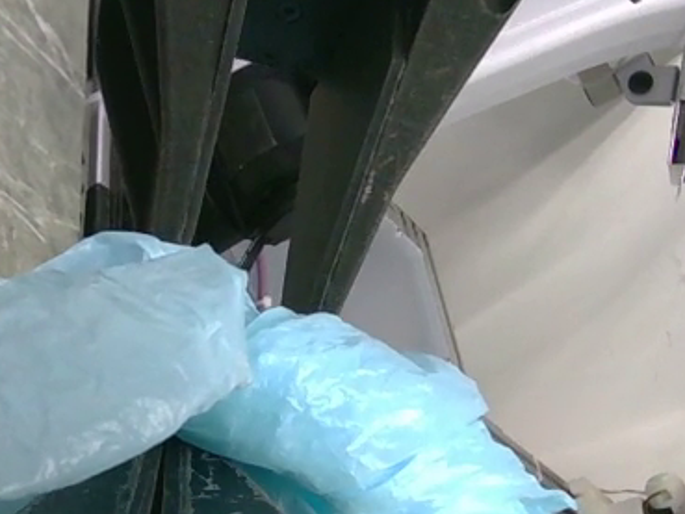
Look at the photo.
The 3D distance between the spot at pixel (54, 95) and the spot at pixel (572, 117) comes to 89.5 centimeters.
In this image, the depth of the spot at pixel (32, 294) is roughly 8.7 centimeters.
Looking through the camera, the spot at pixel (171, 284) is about 9.2 centimeters away.
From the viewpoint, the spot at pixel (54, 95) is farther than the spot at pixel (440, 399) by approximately 37.7 centimeters.
